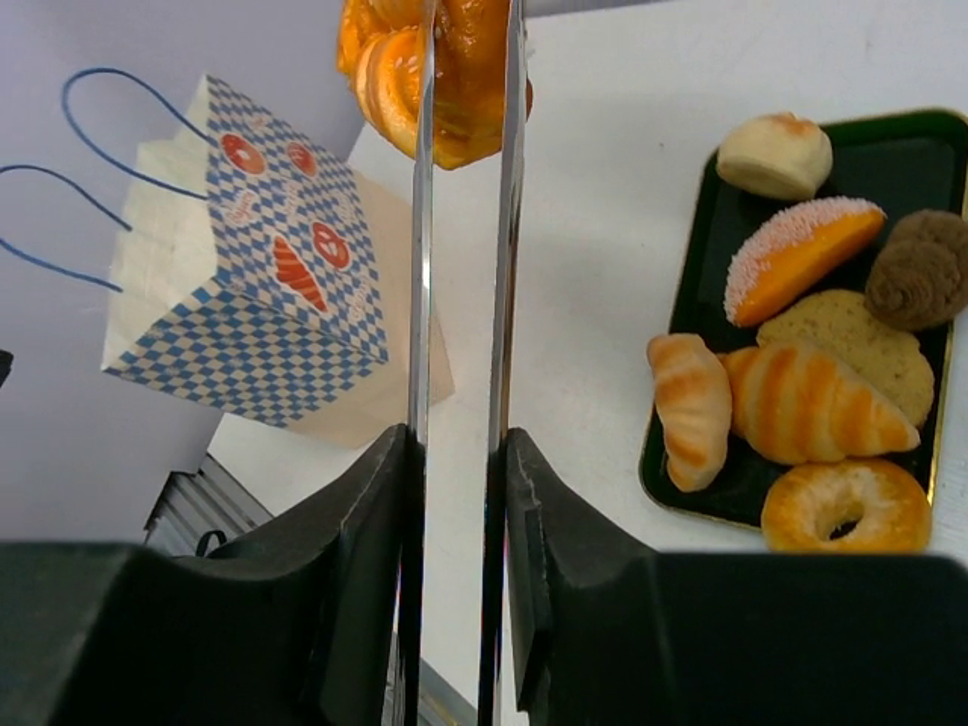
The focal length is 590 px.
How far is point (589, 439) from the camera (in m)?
0.512
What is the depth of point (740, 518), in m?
0.412
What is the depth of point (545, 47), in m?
0.704
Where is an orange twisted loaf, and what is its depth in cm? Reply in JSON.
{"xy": [387, 74], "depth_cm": 21.5}
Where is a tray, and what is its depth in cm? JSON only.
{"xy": [902, 162], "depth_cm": 42.7}
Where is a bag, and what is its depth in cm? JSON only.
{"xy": [260, 306], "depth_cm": 44.0}
